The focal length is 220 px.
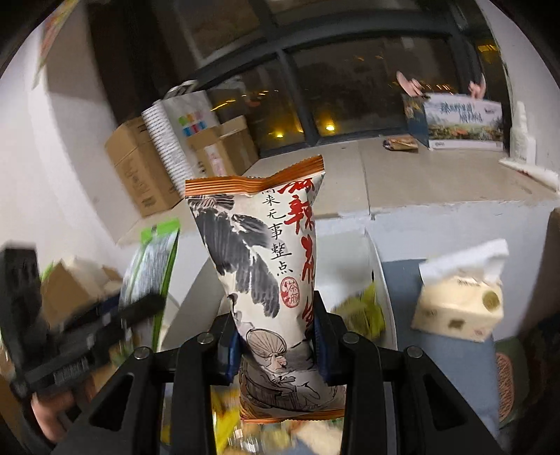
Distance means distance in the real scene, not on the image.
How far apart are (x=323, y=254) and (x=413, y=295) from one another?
0.577 ft

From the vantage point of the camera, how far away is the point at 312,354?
0.288ft

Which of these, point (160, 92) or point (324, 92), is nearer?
point (324, 92)

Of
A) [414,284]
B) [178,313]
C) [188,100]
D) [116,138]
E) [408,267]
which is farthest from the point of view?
[188,100]

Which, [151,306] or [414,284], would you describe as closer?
[151,306]

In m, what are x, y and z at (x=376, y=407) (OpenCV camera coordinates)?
(0.028, 0.047, 0.042)

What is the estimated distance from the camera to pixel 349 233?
1.057 feet

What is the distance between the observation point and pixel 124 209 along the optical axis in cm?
76.2

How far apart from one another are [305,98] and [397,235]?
25.70 inches

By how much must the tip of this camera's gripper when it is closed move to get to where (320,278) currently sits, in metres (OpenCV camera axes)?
(0.079, 0.030, 0.254)

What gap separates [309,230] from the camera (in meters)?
0.10

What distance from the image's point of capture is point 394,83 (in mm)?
542

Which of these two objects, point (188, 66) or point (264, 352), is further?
point (188, 66)

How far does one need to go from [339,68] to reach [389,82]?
0.634 feet

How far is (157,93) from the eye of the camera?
0.82 metres

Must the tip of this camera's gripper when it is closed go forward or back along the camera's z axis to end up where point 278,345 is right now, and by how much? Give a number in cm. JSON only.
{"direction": "back", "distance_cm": 4.3}

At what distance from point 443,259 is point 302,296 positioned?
0.22 meters

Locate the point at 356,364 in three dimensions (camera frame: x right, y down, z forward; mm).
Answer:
(28, 42, 62)

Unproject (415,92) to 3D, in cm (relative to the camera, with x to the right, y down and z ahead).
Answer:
(46.7, -50.2, 47.4)

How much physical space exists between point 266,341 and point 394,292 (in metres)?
0.32

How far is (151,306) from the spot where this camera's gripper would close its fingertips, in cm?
9.5

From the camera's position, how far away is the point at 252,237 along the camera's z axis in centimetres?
9.0

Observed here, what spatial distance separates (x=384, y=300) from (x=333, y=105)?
2.504 ft

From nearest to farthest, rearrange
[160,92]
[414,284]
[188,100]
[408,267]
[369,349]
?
[369,349], [414,284], [408,267], [188,100], [160,92]

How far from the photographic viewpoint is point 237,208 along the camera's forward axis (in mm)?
91

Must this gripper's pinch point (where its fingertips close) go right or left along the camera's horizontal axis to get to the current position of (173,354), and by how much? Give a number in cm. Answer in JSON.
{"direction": "left", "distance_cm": 4.4}

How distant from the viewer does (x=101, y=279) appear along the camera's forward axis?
101.2cm
